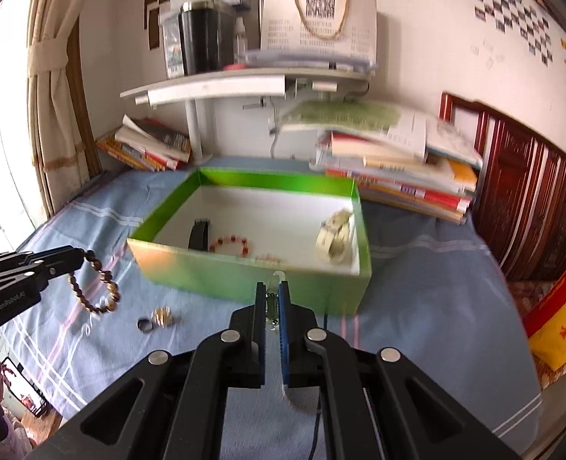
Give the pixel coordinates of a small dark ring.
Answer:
(145, 324)

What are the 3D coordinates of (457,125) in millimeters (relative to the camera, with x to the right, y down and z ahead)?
(506, -297, 496)

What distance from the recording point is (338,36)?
349 millimetres

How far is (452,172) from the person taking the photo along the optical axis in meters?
0.349

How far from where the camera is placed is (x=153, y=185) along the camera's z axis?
0.511 metres

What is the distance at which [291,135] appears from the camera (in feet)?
2.043

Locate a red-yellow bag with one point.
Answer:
(558, 325)

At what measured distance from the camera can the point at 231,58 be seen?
1.280 ft

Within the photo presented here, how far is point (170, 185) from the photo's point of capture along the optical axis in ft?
1.656

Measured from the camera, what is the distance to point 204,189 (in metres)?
0.420

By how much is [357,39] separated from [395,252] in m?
0.423

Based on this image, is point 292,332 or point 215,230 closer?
point 292,332

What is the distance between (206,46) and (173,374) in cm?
47.9

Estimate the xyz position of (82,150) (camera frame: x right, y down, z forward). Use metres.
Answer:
(-0.556, -0.222, 0.458)

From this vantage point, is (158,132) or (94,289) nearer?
(94,289)

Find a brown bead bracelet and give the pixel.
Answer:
(95, 286)

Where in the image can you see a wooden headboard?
[527,213]

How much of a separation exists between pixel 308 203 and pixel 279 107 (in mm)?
336

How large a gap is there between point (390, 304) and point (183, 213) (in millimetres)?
337

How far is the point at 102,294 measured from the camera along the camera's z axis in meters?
0.259

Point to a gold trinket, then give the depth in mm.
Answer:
(162, 315), 232 mm

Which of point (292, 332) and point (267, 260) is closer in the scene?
point (292, 332)
